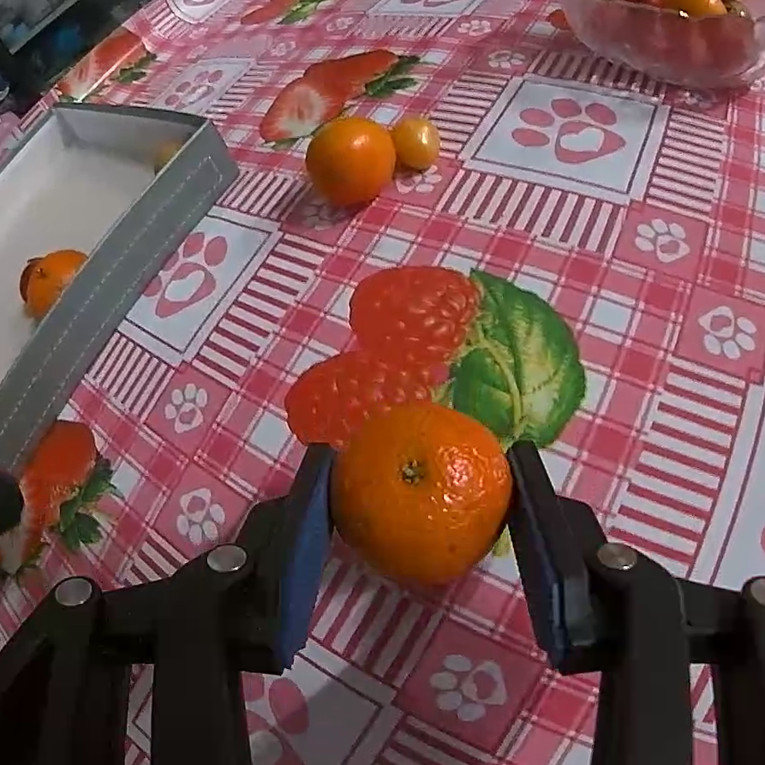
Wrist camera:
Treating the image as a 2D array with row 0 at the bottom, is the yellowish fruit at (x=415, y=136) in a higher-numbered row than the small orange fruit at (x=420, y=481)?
yes

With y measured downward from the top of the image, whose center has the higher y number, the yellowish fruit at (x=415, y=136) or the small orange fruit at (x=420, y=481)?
the small orange fruit

